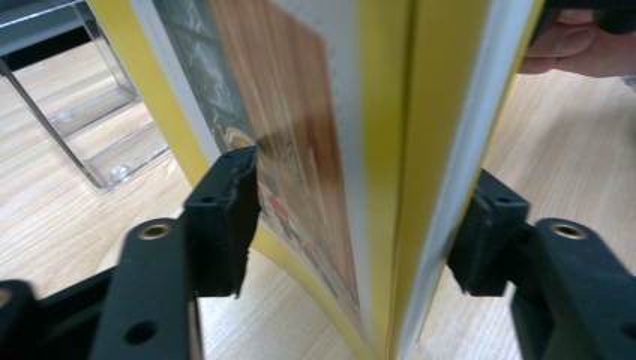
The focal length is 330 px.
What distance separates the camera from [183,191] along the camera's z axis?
0.763 feet

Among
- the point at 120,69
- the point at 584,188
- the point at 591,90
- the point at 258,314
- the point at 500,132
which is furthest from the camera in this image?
the point at 120,69

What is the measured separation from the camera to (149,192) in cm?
23.5

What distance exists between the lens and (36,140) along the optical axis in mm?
291

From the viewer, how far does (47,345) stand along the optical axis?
5.7cm

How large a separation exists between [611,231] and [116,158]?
34.3cm

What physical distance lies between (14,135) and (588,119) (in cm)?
49.2

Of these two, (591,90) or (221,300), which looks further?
(591,90)

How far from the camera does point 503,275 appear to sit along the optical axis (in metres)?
0.078

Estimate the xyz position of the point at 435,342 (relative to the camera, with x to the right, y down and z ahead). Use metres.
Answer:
(0.055, 0.076, 0.152)

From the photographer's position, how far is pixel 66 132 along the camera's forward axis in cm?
29.4

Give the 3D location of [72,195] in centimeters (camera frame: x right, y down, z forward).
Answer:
(-18.2, 1.1, 23.9)

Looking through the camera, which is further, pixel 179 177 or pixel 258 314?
pixel 179 177

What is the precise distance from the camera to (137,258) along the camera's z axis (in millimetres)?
63

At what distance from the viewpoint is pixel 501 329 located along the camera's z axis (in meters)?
0.153

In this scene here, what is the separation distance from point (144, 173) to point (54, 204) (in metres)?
0.064

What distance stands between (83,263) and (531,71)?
28.2 cm
